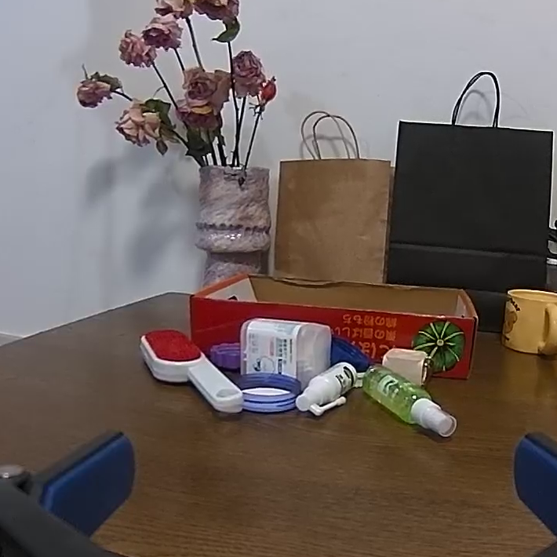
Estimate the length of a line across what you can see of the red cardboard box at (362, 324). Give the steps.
Physical size ≈ 32.7 cm
Opposite edges: (189, 306), (475, 336)
Size in pixels = √((475 − 189)² + (336 − 306)²) = 288 px
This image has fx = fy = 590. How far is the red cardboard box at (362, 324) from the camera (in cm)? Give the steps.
Distance = focal length × physical size ÷ size in pixels = 590 × 32.7 ÷ 288 = 67.0 cm
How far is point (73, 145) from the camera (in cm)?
116.7
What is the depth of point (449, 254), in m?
0.91
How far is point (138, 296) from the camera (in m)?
1.18
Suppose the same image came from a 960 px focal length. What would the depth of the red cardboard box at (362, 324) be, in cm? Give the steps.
Distance = focal length × physical size ÷ size in pixels = 960 × 32.7 ÷ 288 = 109.0 cm
